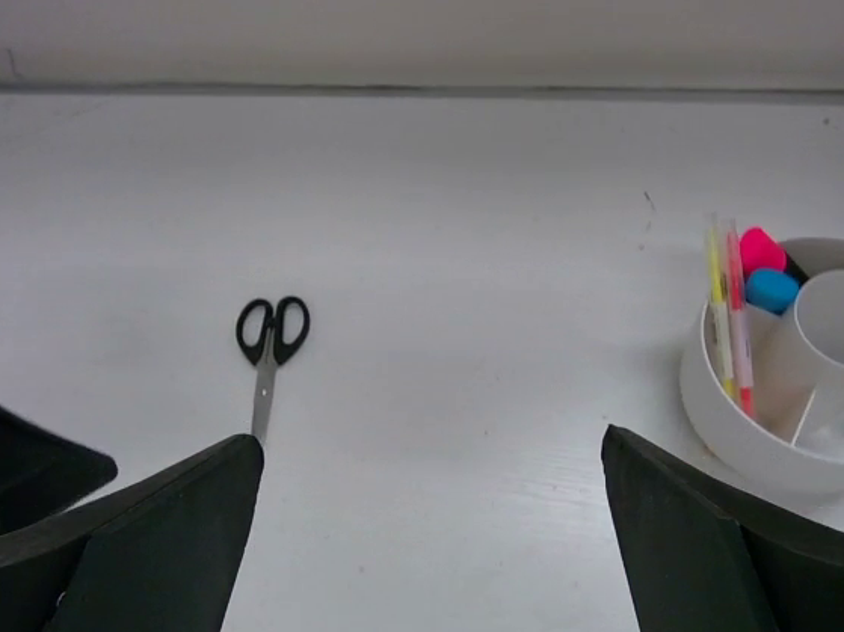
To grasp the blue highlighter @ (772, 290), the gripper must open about 26 millimeters.
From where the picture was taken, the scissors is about 495 millimeters away.
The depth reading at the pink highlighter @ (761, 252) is 352 millimeters.
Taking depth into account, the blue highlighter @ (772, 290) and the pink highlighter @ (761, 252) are 28 millimeters apart.
